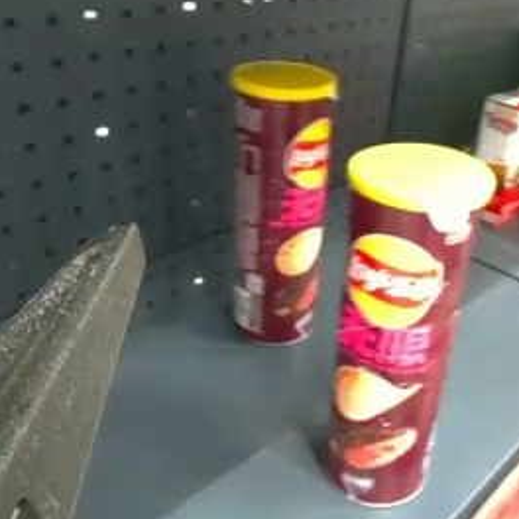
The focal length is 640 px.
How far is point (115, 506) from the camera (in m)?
0.387
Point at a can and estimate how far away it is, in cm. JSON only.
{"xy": [419, 185], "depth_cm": 32.1}
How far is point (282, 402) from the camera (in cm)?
47.3
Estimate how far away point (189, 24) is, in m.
0.494
